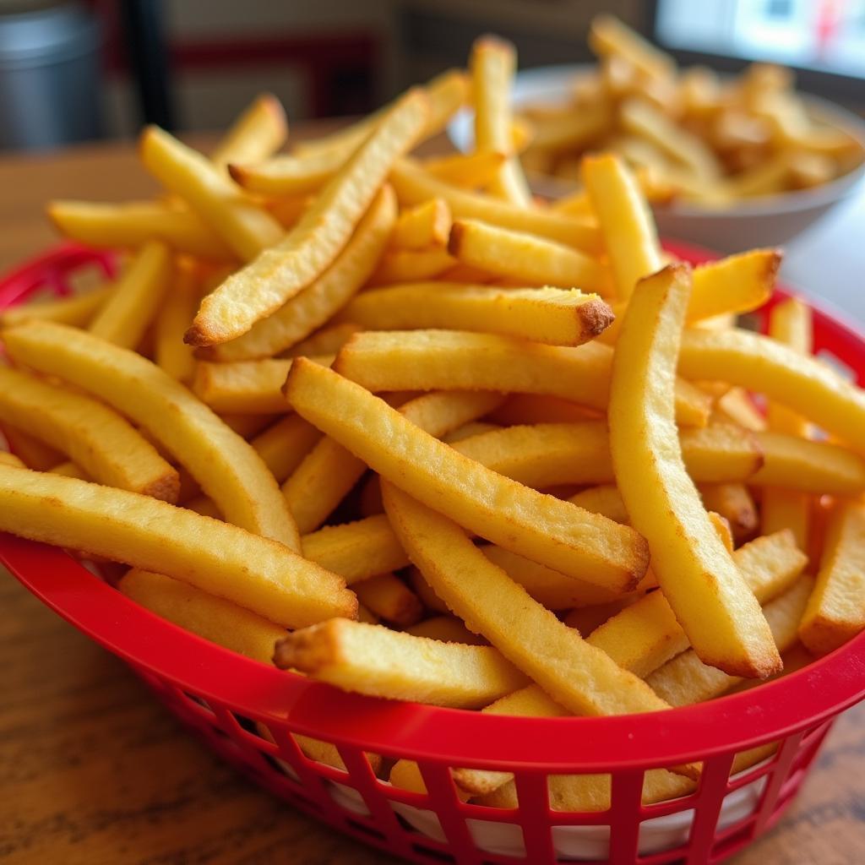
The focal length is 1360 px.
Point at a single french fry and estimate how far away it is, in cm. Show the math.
Pixel: (674, 491)
Edge pixels: (639, 283), (726, 671)
Size in pixels = sqrt((726 - 639)^2 + (671 - 283)^2) = 398 px
Real size ≈ 7.8 cm
Depth = focal length * real size / size in pixels = 1360 * 7.8 / 398 = 26.7 cm
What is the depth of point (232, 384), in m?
0.30
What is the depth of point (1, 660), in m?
0.33
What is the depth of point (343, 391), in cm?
27.3
